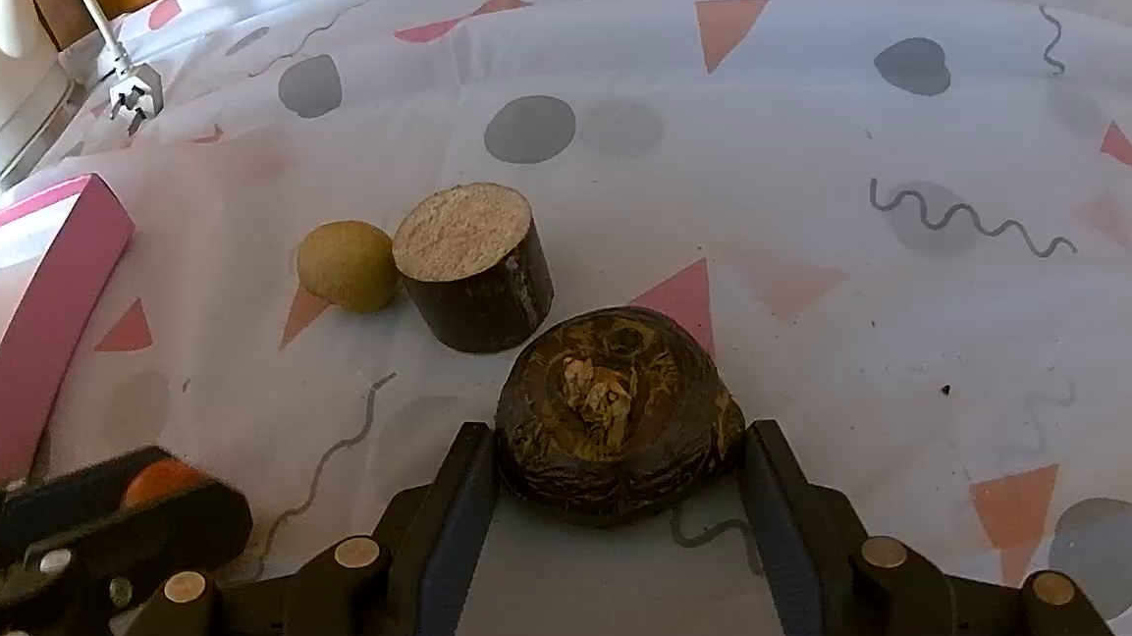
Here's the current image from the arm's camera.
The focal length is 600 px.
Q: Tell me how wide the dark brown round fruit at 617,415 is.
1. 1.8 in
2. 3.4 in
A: 1
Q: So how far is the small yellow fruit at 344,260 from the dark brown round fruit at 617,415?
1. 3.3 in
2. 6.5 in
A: 1
